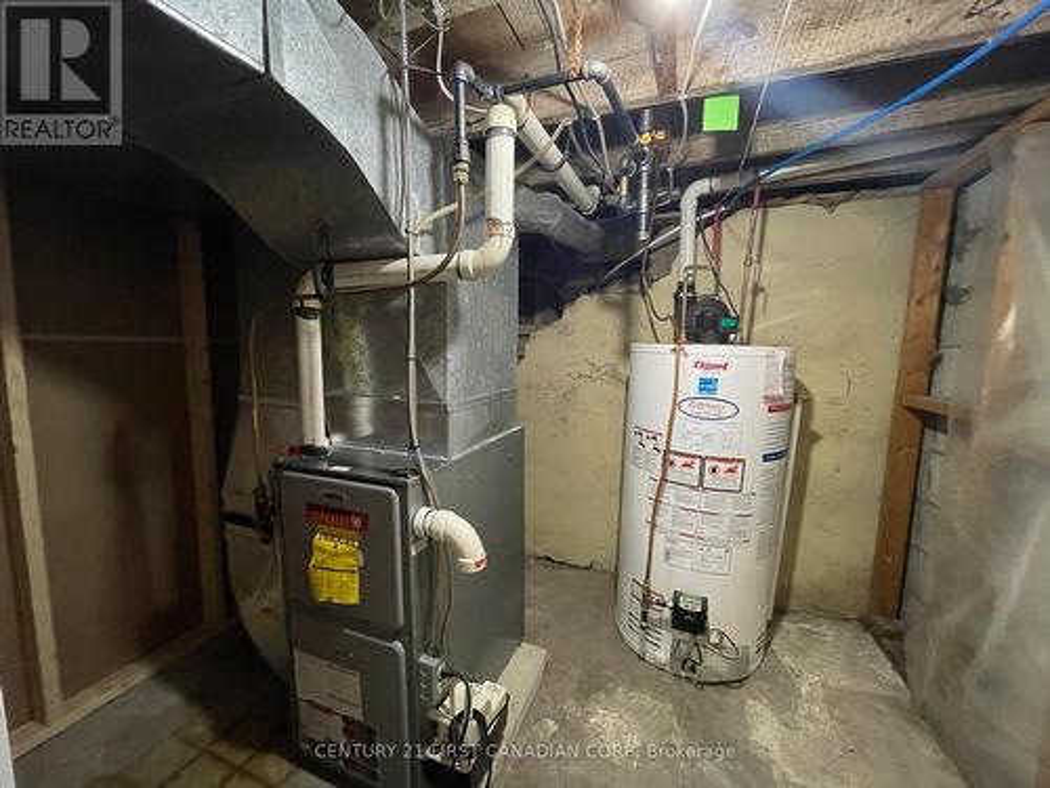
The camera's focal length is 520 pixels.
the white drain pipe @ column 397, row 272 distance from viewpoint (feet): 5
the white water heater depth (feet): 6
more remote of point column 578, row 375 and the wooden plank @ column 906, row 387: point column 578, row 375
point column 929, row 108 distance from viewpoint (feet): 5
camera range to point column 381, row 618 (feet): 5
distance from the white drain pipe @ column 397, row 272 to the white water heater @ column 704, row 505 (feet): 4
